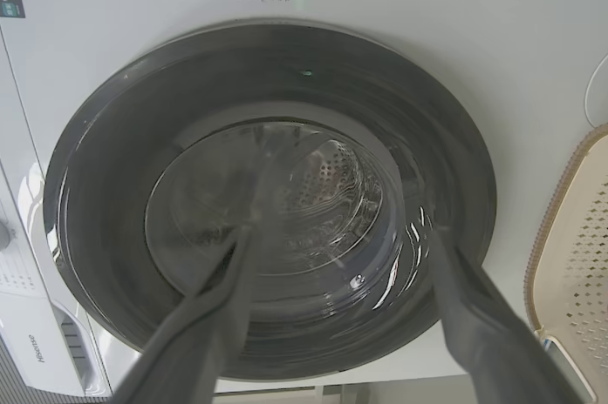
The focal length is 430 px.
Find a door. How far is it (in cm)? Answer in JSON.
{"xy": [124, 118], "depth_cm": 37.6}
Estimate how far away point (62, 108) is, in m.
0.411
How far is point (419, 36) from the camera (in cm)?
41.9
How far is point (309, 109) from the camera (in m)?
0.412
